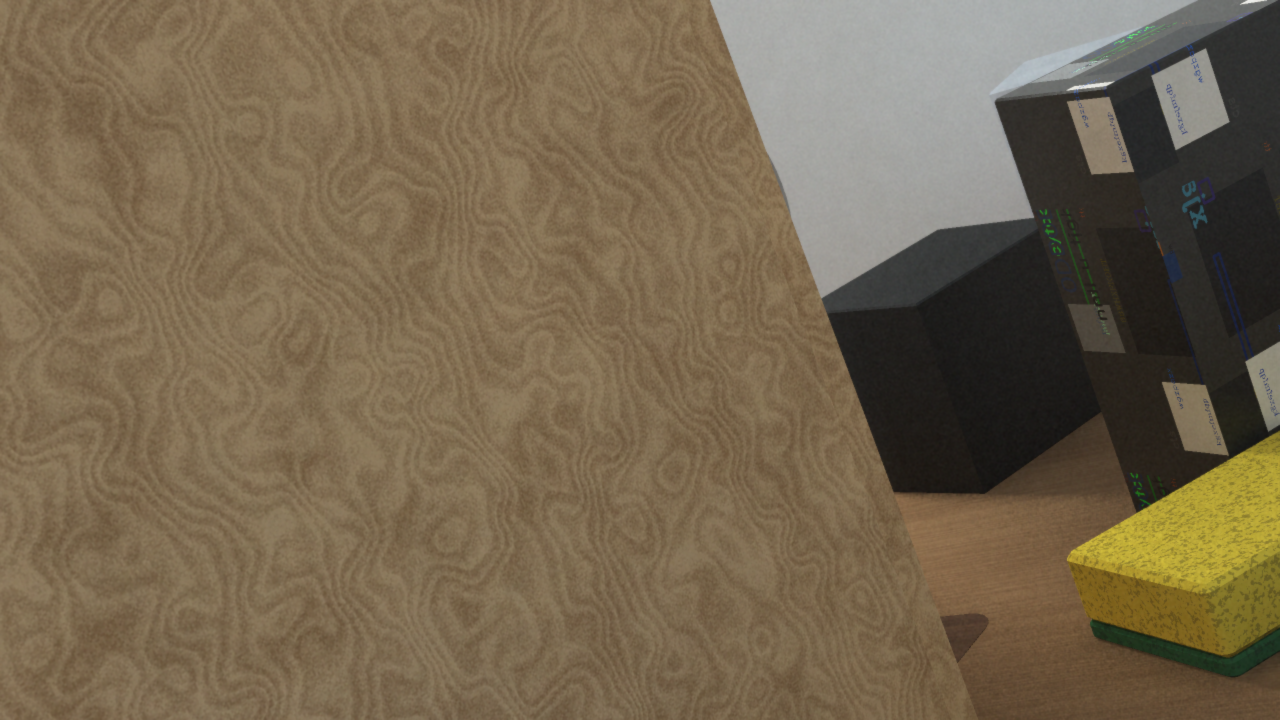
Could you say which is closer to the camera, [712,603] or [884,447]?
[712,603]

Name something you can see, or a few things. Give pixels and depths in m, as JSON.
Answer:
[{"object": "box", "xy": [963, 357], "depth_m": 0.837}]

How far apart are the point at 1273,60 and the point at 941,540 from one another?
0.22 metres

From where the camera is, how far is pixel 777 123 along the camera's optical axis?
4171mm

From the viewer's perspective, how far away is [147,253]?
434 millimetres

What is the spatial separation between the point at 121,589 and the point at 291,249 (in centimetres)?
8.0

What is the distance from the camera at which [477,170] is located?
484 millimetres

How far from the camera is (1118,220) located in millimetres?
700

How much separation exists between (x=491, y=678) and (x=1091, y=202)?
0.32 meters

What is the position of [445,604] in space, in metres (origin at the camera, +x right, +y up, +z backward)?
(-0.043, -0.054, -0.473)

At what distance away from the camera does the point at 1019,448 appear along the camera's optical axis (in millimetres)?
853

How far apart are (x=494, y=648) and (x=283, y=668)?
5.3 centimetres

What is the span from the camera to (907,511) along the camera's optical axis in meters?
0.86

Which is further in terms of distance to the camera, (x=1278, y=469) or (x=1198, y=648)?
(x=1278, y=469)

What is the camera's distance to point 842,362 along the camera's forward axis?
1.836 feet

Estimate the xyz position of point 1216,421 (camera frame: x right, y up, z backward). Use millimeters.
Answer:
(187, -20, -702)

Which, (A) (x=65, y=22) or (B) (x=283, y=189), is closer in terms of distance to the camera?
(A) (x=65, y=22)

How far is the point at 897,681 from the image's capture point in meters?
0.56
